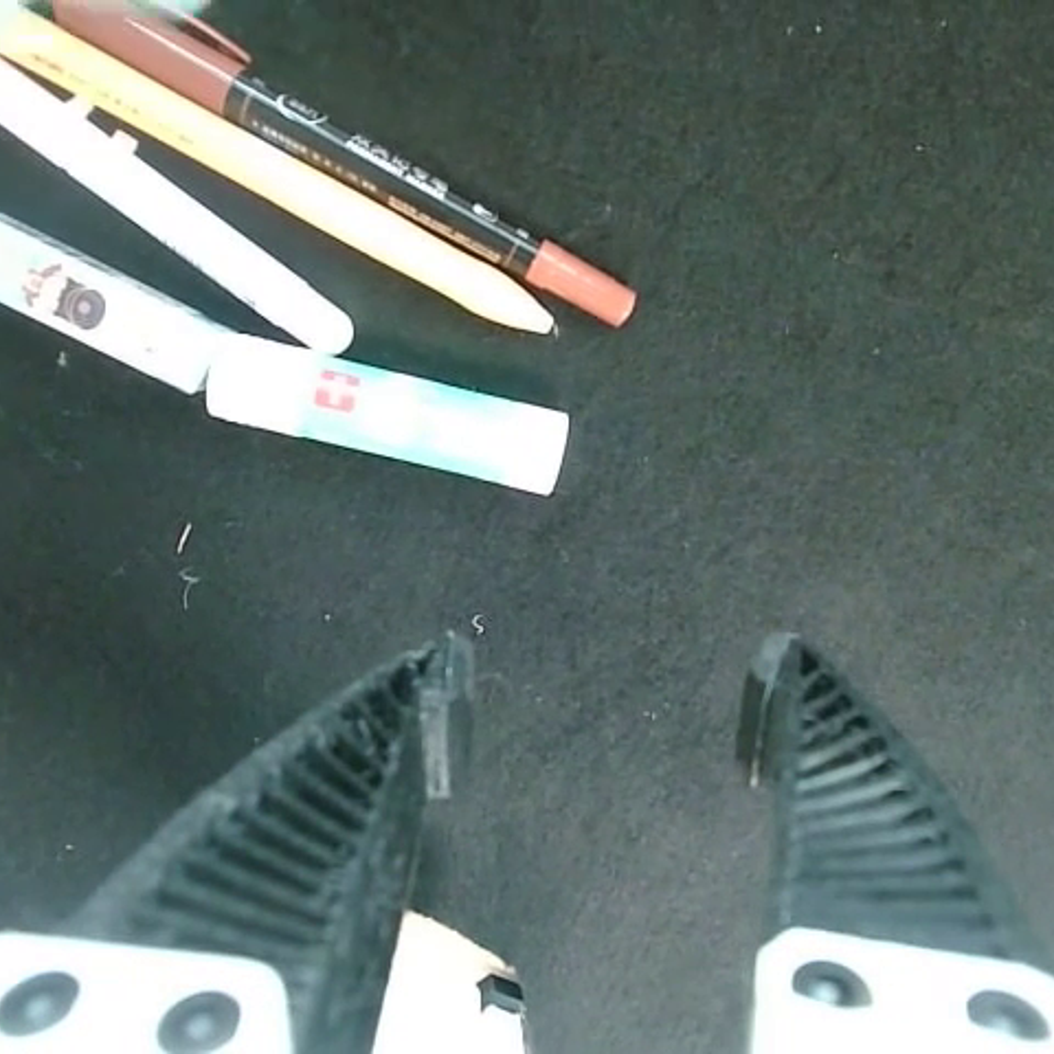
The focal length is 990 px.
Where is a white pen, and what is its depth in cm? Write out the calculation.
Pixel: (53, 126)
Opposite edges: (83, 183), (117, 137)
Size in pixels = sqrt((117 - 83)**2 + (183 - 137)**2) = 57 px
Actual size ~ 1.3 cm
Distance = focal length * actual size / size in pixels = 990 * 1.3 / 57 = 22.6 cm
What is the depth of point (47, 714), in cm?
25.6
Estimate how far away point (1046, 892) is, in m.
0.28
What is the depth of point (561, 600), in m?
0.26
